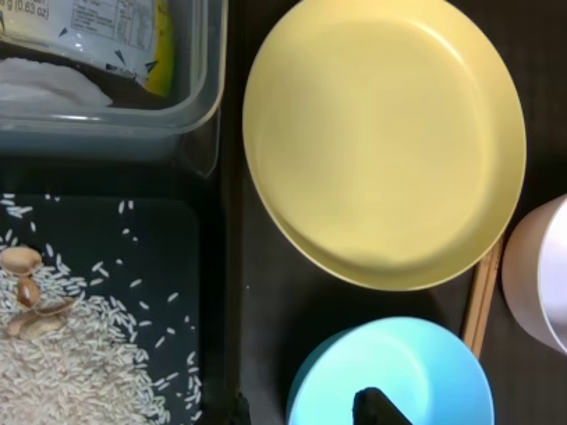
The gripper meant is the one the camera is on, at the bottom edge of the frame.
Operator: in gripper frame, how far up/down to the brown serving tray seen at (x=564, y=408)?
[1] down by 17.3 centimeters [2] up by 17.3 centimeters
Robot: 1
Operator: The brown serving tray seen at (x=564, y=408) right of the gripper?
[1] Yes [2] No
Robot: 1
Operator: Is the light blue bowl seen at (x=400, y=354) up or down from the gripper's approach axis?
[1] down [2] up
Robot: 1
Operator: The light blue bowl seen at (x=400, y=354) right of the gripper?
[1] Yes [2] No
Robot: 1
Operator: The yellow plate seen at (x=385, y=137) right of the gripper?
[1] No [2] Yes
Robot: 2
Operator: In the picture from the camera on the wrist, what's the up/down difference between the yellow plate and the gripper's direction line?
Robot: up by 1.1 centimeters
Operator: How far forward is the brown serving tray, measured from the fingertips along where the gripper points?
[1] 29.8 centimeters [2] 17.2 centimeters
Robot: 2
